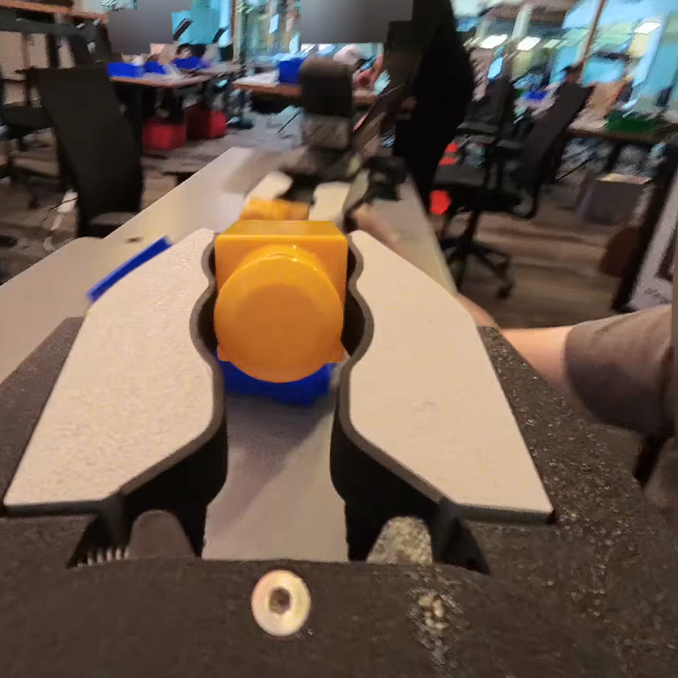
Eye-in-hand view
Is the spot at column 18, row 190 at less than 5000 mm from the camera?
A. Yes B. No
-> A.
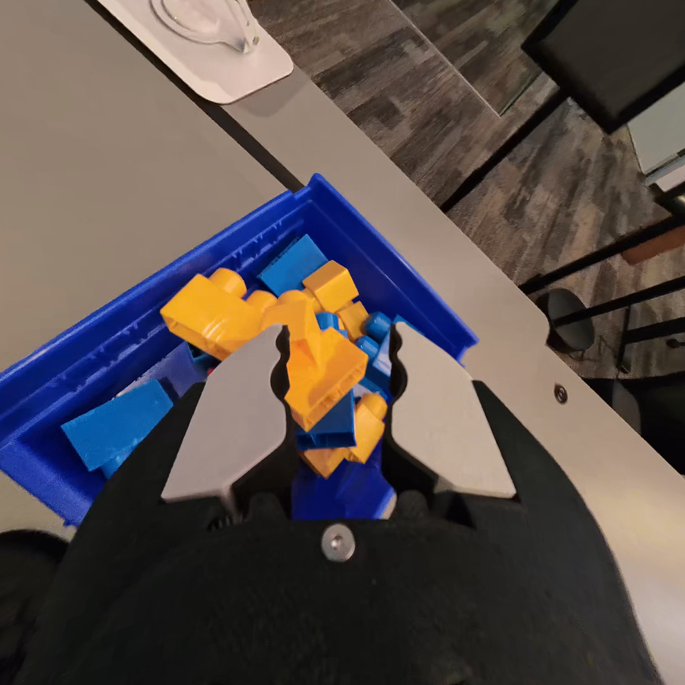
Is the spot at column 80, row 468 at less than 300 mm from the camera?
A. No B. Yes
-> B.
